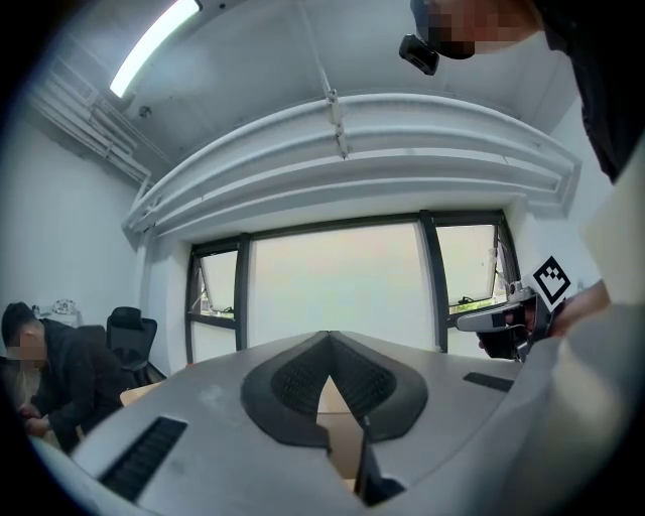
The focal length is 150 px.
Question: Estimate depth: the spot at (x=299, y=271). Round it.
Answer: 127 cm.

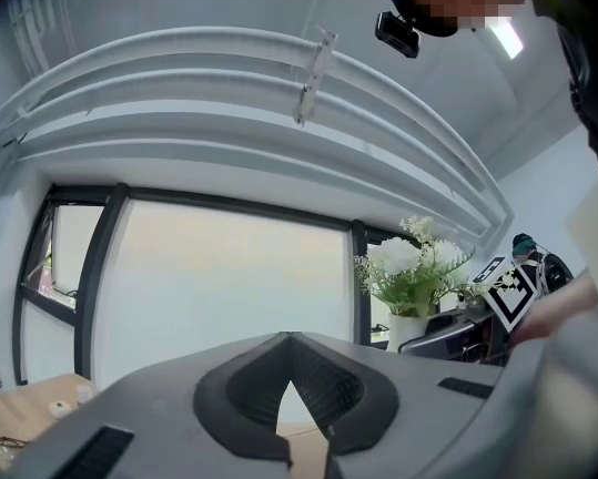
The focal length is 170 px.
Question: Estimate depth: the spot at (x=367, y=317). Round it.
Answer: 94 cm.

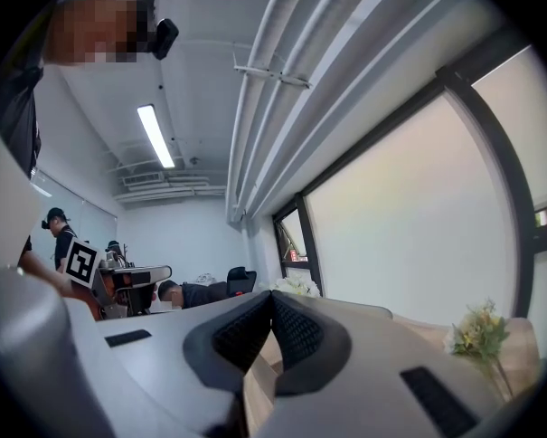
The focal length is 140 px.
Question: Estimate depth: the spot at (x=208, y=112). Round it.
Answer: 163 cm.

